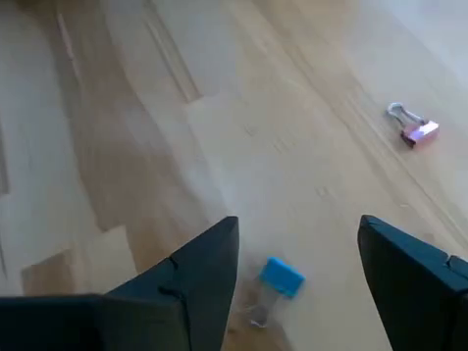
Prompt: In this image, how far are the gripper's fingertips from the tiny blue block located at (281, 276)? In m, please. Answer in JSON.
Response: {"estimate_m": 0.021}

